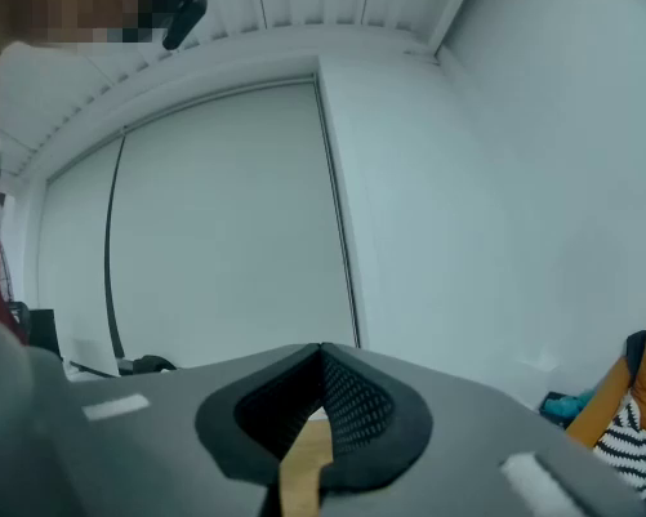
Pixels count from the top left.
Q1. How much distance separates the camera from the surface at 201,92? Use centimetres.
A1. 108.6 centimetres

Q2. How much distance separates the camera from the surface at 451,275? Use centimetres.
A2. 85.0 centimetres

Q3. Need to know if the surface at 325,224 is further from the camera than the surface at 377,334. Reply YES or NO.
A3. YES

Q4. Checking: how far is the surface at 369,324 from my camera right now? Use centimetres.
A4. 82.0 centimetres

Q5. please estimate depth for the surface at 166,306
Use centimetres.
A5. 102.3 centimetres

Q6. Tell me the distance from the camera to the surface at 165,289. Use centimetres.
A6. 103.1 centimetres

